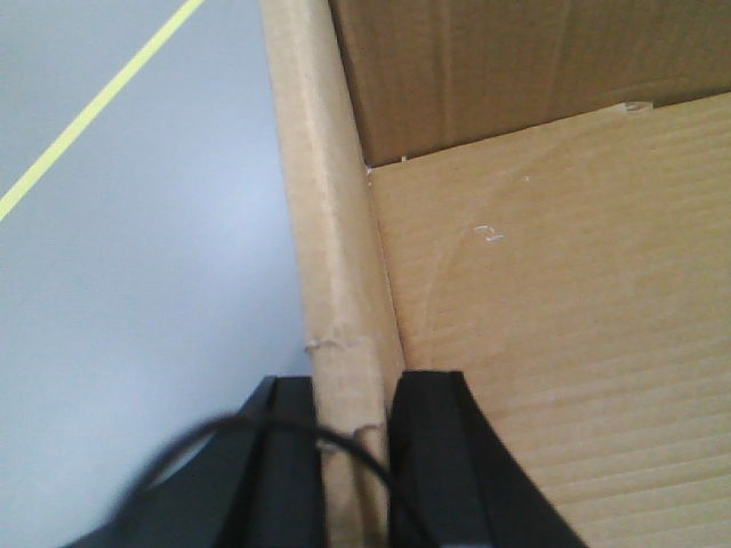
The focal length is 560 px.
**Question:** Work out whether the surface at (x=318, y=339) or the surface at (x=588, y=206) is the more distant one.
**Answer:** the surface at (x=588, y=206)

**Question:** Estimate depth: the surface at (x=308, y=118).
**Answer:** approx. 124 mm

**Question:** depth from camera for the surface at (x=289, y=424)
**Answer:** approx. 89 mm

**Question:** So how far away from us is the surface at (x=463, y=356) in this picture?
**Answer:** approx. 276 mm

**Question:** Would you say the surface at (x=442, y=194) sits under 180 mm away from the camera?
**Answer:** no

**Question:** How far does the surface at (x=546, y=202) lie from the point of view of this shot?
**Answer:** approx. 305 mm

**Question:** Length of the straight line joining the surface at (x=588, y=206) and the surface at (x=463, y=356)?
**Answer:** approx. 107 mm

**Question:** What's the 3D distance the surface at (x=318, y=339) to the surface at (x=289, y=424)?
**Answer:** approx. 15 mm

